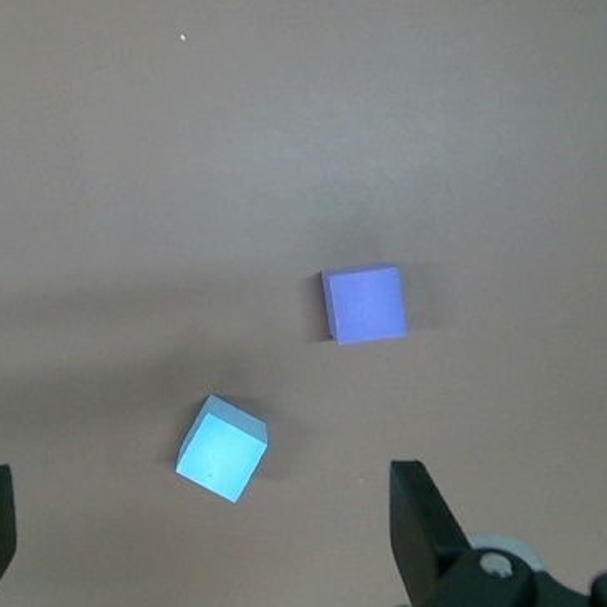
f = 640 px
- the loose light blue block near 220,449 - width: 66 mm
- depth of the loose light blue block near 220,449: 552 mm
